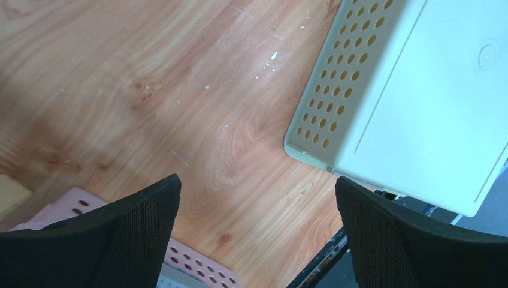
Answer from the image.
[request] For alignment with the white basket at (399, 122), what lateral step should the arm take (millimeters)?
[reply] My estimate is 112 millimeters right.
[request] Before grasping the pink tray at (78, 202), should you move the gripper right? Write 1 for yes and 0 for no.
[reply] 0
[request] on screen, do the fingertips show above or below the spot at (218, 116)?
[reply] The fingertips appear below the spot at (218, 116) in the image.
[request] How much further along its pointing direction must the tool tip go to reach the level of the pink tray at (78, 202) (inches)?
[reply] About 0.5 inches along the axis.
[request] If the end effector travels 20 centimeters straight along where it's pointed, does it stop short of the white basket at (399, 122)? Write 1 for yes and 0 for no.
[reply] 0
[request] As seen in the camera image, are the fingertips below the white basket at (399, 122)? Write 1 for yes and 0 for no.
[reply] 1.
